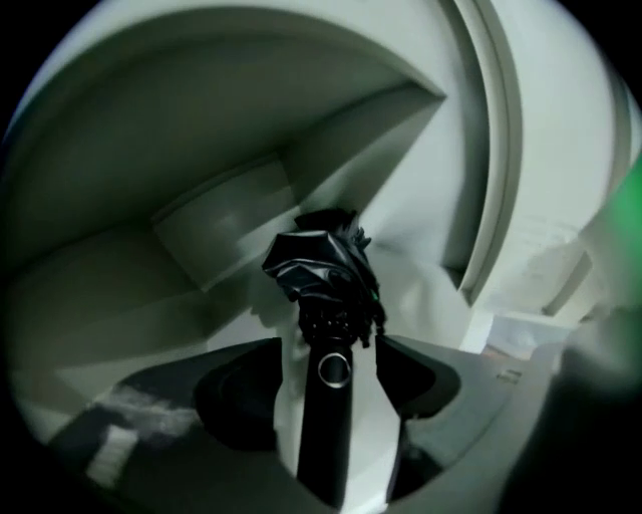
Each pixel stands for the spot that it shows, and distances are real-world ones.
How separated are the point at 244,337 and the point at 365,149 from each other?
27.4 cm

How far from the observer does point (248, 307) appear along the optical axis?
0.20 metres

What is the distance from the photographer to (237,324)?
17.8cm

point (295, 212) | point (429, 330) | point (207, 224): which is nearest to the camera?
point (429, 330)

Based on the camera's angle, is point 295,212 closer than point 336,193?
No

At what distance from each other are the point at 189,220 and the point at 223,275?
12.7 centimetres

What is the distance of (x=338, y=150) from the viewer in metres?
0.19

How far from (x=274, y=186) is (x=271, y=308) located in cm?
25.3

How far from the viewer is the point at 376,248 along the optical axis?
22.9 centimetres

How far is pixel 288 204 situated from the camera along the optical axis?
328 millimetres

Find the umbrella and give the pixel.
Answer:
(320, 266)

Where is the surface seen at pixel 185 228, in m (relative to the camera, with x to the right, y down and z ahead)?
(-0.259, -0.056, 0.225)

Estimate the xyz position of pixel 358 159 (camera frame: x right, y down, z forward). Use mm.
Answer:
(46, -128, 173)

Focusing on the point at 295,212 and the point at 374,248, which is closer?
the point at 374,248

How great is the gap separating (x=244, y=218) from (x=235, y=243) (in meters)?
0.06

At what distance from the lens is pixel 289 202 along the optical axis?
1.077ft

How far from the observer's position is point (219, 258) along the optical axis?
0.27 meters

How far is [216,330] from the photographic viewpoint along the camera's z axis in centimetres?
17.7
